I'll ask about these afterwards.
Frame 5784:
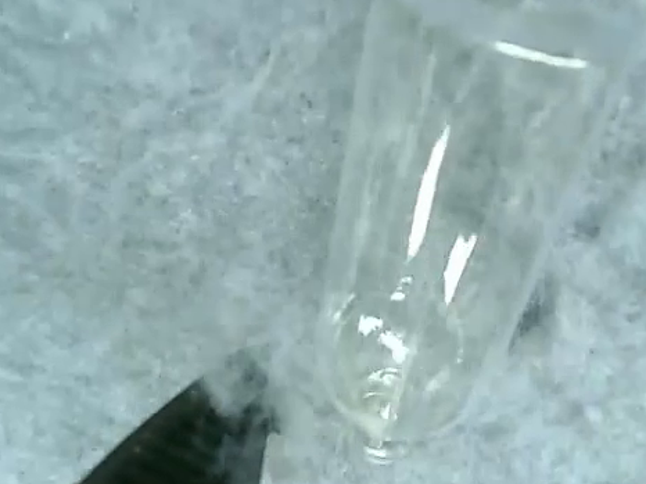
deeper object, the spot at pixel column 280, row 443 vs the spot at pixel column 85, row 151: the spot at pixel column 280, row 443
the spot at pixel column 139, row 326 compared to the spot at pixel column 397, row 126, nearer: the spot at pixel column 397, row 126
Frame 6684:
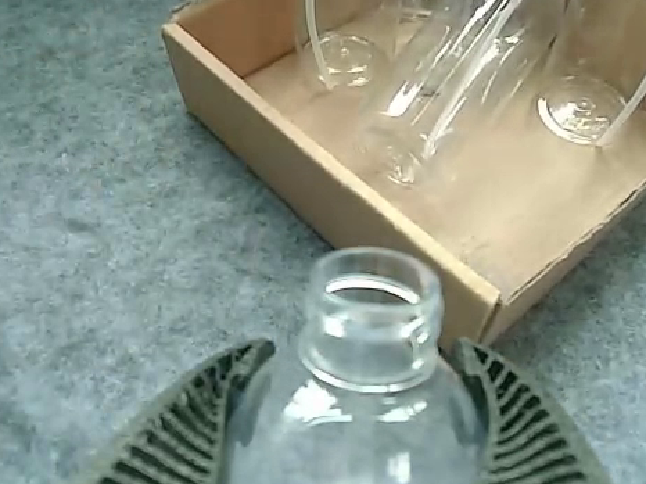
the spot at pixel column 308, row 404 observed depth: 4.2 inches
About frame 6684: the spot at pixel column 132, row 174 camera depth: 9.4 inches
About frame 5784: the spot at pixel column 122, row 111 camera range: 5.4 inches
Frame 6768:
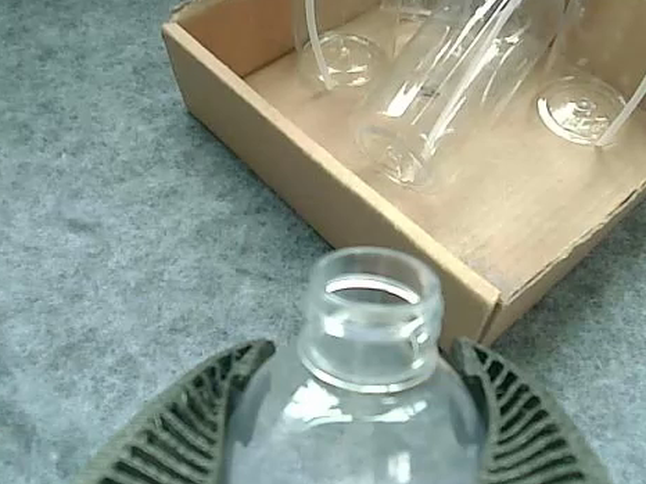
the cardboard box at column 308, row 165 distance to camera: 7.6 inches
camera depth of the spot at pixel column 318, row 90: 10.3 inches
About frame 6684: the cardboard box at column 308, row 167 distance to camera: 7.6 inches
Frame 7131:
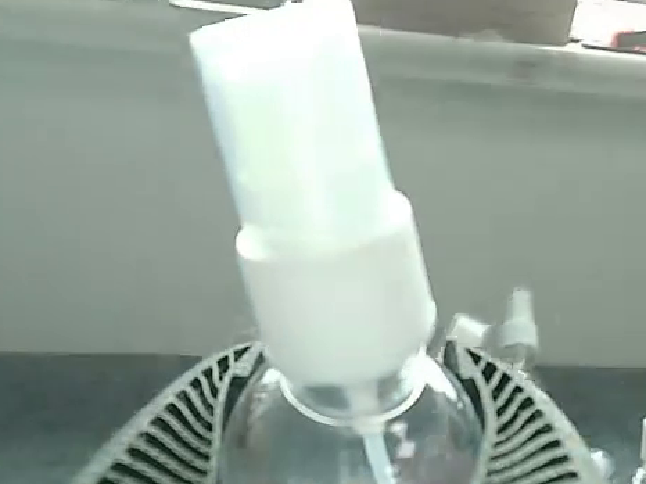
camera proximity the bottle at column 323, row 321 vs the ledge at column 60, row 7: the bottle
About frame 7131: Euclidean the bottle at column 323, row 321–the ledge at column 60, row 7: 16.5 inches
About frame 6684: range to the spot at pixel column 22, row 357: 7.8 inches
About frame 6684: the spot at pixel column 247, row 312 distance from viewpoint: 8.1 inches
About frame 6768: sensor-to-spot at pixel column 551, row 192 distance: 9.1 inches
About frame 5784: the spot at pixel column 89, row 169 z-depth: 5.8 inches
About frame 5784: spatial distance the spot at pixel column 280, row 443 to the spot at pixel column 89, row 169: 4.0 inches
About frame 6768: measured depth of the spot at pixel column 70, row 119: 10.0 inches
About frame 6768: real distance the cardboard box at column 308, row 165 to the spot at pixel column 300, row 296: 1.8 inches
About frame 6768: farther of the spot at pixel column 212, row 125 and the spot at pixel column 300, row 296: the spot at pixel column 212, row 125
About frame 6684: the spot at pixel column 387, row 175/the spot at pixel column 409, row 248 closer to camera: the spot at pixel column 409, row 248
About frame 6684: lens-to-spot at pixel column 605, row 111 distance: 9.9 inches
